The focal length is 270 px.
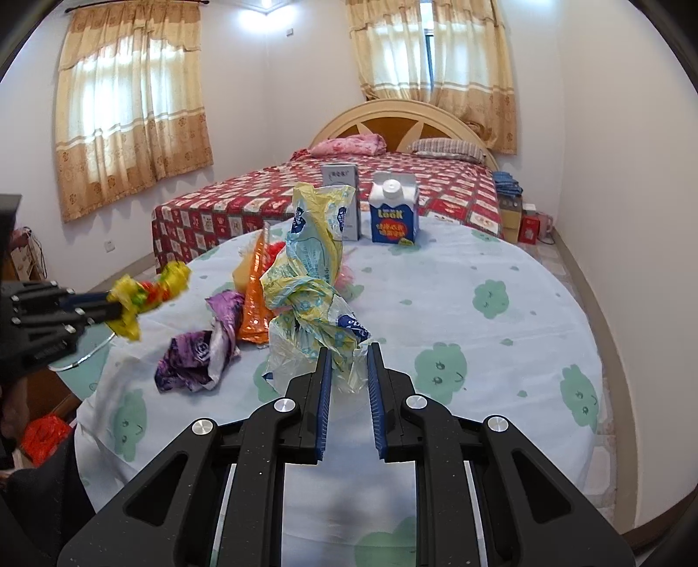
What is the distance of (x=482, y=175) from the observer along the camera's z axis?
133.5cm

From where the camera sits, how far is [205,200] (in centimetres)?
100.9

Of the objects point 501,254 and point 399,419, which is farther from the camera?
point 501,254

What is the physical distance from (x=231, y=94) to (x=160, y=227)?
1911 millimetres

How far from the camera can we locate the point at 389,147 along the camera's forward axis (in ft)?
7.700

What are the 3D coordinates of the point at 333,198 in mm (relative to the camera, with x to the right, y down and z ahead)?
(-8, -56, 167)

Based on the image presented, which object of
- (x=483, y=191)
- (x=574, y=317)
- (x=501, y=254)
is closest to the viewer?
(x=574, y=317)

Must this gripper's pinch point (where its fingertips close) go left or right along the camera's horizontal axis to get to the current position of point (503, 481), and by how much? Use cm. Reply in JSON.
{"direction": "right", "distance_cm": 3.6}

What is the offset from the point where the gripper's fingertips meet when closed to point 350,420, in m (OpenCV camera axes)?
(0.003, 0.057, 0.043)

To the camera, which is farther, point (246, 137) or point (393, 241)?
point (246, 137)

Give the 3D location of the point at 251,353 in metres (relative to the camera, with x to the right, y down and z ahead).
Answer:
(-0.088, 0.064, 0.238)

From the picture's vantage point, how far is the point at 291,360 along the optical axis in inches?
5.02

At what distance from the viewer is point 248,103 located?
7.702 feet

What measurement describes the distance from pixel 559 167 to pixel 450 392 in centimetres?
261.8

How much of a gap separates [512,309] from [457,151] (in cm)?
200.9

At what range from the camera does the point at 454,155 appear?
70.61 inches

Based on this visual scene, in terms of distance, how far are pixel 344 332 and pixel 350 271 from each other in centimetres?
23.7

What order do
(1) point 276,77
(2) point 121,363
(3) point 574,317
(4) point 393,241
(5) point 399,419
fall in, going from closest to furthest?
(5) point 399,419 < (2) point 121,363 < (3) point 574,317 < (4) point 393,241 < (1) point 276,77

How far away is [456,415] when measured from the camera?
16.5 centimetres

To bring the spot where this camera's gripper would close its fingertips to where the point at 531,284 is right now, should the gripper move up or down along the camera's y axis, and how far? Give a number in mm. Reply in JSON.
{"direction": "up", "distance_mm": 39}

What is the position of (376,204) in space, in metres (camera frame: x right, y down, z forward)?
(0.049, -0.129, 0.410)

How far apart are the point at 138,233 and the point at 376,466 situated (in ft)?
8.225

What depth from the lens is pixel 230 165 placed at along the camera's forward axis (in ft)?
8.103

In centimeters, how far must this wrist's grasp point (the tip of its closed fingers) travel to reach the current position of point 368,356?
1.7

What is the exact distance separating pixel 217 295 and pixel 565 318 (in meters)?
0.386

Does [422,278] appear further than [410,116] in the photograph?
No

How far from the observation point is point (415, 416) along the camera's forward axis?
7.0 cm
